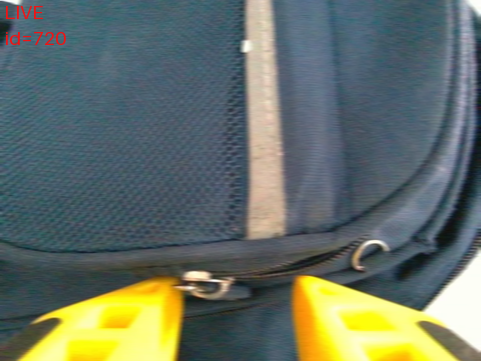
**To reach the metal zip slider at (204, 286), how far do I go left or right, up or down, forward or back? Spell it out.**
one centimetre to the left, one centimetre up, one centimetre back

